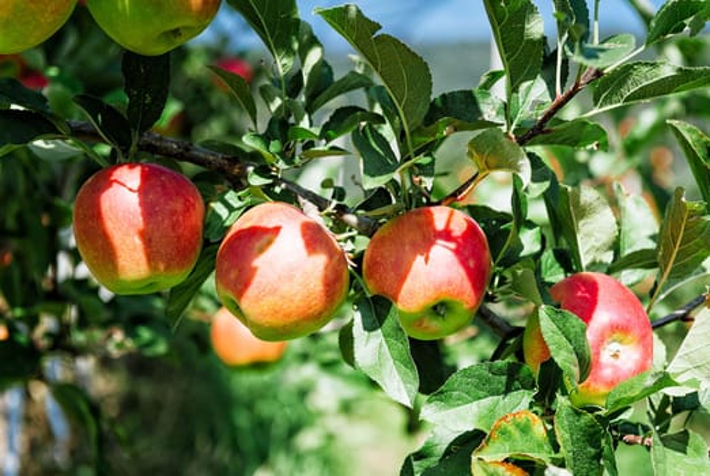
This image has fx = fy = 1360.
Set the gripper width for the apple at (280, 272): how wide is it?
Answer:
7.5 cm
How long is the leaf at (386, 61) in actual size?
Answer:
7.4 cm
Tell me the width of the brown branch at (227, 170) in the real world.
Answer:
1.2 cm
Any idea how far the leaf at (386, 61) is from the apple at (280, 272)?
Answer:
12.9 cm
